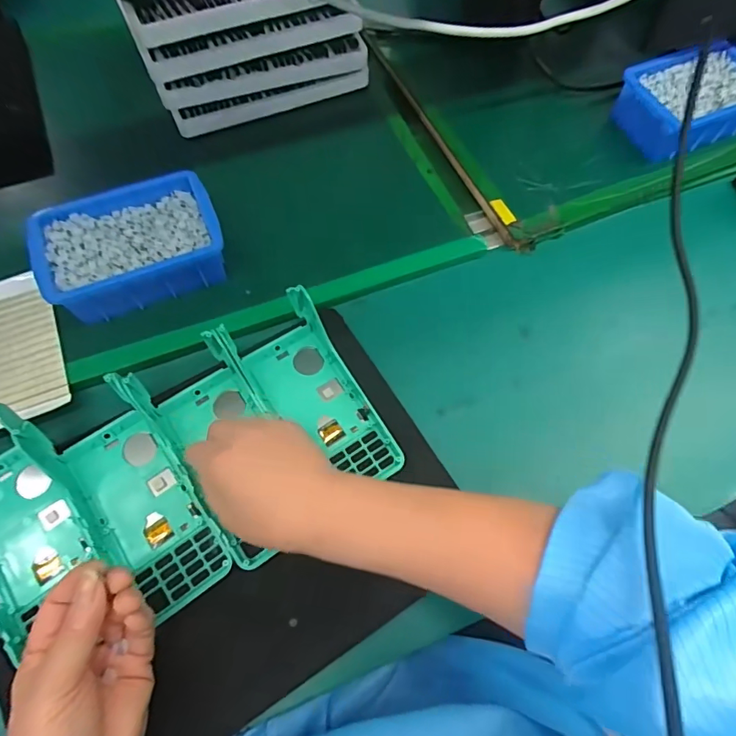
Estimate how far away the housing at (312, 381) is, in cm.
38.1
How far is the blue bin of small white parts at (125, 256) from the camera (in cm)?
42.7
